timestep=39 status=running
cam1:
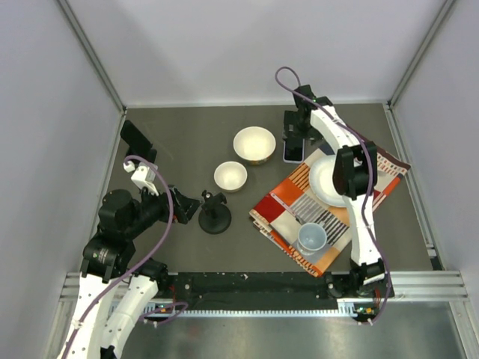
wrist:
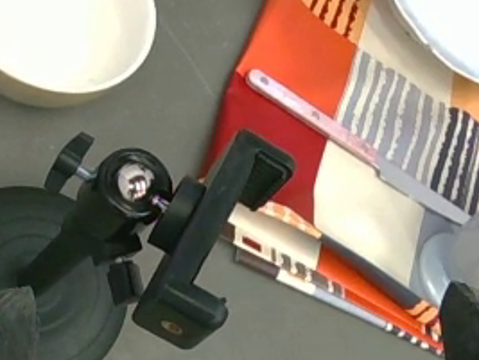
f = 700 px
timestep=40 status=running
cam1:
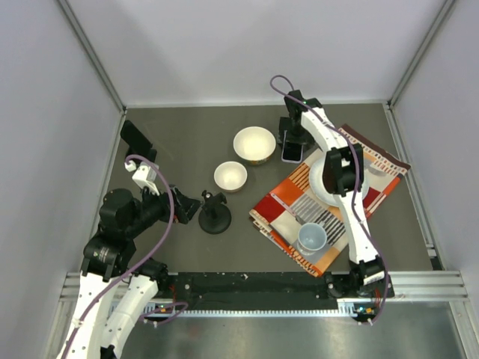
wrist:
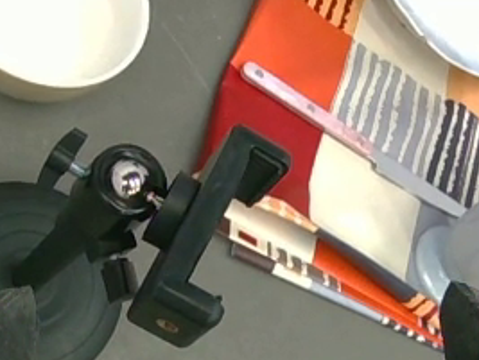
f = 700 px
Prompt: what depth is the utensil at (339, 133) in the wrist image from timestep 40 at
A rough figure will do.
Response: 20 inches.

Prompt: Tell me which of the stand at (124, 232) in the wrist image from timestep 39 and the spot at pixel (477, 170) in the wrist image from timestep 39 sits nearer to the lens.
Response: The stand at (124, 232) in the wrist image from timestep 39.

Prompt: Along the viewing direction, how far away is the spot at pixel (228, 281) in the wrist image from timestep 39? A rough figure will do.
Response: 17 inches.

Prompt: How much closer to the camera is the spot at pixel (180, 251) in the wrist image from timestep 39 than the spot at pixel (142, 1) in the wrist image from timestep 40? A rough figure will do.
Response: 7 inches.

